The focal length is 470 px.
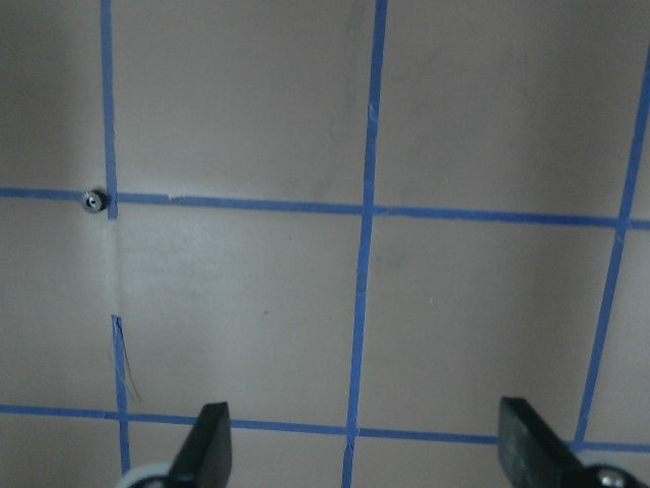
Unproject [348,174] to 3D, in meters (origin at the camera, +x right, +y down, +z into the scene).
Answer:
(0.020, -0.065, 0.442)

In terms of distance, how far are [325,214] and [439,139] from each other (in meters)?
0.125

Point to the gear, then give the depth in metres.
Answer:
(94,202), 0.454 metres

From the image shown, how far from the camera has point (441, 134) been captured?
431 mm

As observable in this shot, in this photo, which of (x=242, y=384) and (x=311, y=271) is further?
(x=242, y=384)

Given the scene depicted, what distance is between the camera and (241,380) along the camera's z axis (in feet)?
1.628

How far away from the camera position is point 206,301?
0.477 meters

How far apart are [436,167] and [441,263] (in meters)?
0.093

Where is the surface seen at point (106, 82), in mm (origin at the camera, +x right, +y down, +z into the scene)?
(-202, -147, 432)

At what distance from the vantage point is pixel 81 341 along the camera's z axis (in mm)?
492

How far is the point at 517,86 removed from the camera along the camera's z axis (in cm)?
41.9

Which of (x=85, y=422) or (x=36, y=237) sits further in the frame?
(x=85, y=422)

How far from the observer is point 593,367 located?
1.567 ft

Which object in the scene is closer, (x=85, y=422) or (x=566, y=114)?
(x=566, y=114)

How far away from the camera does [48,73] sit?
16.99 inches

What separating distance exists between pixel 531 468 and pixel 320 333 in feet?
1.195

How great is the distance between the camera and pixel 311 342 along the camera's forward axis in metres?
0.483

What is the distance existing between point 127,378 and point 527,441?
0.468m
